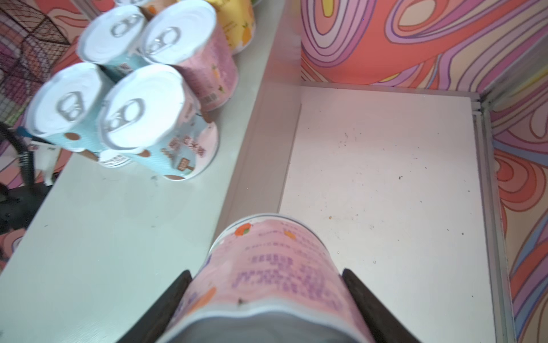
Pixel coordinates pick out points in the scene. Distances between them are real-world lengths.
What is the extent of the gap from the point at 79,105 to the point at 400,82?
0.735 m

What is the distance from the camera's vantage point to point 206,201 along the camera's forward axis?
17.7 centimetres

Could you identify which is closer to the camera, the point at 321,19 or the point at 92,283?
the point at 92,283

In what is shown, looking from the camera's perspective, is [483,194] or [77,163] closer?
[77,163]

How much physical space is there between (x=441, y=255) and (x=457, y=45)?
46.2 centimetres

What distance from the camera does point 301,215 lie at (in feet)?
1.636

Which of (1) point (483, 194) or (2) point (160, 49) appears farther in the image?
(1) point (483, 194)

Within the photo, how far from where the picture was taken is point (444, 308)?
38.6cm

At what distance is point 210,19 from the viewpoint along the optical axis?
0.551 ft

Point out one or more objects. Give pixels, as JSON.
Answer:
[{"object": "pink tin", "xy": [267, 267]}]

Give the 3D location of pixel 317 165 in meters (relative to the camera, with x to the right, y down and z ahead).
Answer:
(0.154, -0.013, 0.536)

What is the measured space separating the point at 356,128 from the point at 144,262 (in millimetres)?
569

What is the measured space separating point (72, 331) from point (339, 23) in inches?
26.90

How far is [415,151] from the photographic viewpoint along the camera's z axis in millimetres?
501

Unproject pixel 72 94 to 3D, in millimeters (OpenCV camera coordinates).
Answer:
(-169, -65, 172)

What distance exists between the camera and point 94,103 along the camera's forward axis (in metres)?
0.162

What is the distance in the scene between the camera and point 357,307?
2.83 inches

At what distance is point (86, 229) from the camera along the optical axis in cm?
19.2
